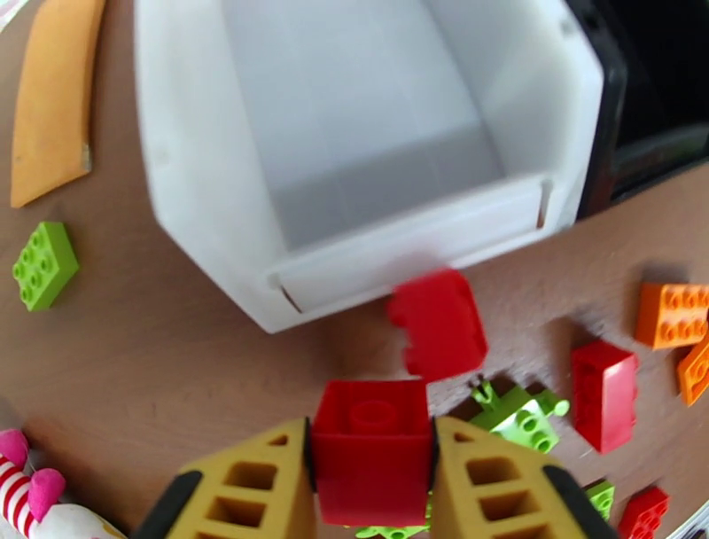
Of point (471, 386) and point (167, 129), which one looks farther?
point (471, 386)

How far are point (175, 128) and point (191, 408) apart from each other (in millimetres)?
141

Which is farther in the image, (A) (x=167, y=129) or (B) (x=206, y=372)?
(B) (x=206, y=372)

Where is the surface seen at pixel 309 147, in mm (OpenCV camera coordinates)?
(-22, -46, 152)

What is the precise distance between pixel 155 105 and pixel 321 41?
0.101 meters

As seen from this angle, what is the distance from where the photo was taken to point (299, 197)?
15.3cm

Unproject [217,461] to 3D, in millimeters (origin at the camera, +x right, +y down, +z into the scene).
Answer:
(-30, 42, 63)

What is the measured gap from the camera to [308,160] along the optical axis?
152 mm

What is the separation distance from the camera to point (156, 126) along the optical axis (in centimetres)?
7.7

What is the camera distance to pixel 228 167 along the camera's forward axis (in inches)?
4.39

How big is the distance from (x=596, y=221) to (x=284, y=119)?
0.498ft

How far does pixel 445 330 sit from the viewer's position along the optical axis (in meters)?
0.110

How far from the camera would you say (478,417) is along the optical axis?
0.153 meters

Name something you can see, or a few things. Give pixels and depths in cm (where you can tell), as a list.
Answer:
- card (48,97)
- plush toy (27,502)
- brick (373,470): 8.1 cm

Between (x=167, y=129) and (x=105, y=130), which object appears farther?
(x=105, y=130)

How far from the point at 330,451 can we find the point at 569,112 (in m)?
0.110

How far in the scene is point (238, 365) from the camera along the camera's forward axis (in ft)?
0.522

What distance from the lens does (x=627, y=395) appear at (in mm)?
123
